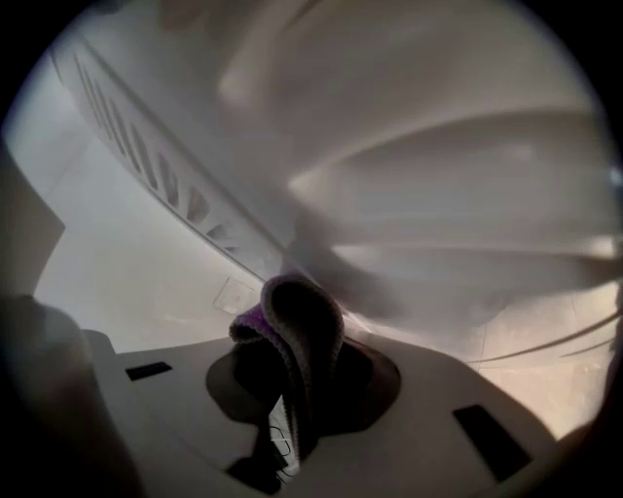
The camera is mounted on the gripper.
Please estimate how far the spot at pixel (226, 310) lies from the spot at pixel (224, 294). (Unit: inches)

1.8

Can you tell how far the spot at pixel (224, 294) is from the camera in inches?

13.5

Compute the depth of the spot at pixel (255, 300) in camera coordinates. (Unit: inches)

16.1

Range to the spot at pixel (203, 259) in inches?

12.2

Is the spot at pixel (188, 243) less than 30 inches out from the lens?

yes

